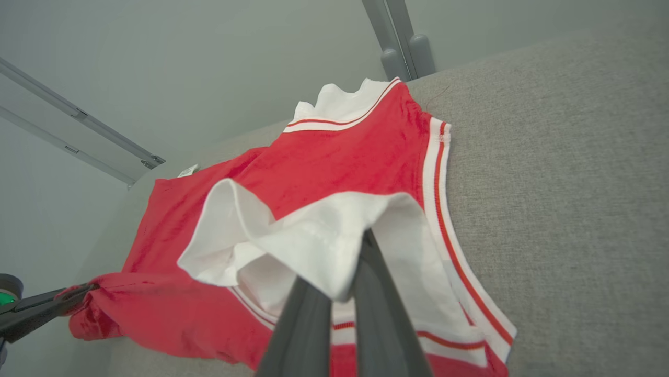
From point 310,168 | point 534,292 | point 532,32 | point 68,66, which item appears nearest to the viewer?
point 534,292

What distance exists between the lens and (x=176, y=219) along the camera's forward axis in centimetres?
32.4

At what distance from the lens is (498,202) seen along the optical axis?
0.15 metres

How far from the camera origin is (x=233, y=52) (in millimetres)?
531

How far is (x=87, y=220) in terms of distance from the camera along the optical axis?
0.77m

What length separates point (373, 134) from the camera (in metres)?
0.23

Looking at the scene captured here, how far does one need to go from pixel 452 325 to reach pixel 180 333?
8.34 inches

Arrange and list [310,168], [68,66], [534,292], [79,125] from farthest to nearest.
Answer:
[79,125] → [68,66] → [310,168] → [534,292]

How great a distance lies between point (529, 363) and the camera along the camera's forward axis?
0.11m

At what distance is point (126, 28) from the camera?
0.51m

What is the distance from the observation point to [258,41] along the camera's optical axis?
0.50 metres

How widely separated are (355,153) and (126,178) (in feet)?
3.39

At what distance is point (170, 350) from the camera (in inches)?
8.45

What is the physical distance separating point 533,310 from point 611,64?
0.18 metres

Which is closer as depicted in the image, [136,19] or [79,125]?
[136,19]

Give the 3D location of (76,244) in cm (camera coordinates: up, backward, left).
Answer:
(-16.4, -73.1, 77.3)

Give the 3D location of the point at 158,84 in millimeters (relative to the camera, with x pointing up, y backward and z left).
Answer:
(266, -635, 448)

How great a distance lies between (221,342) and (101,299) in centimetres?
17.3

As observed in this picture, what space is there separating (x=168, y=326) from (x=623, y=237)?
1.036 ft

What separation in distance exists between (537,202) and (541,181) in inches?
0.56

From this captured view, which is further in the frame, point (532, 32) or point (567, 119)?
point (532, 32)

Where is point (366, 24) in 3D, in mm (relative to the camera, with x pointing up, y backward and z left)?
(294, -451, -55)

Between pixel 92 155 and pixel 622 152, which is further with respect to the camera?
pixel 92 155
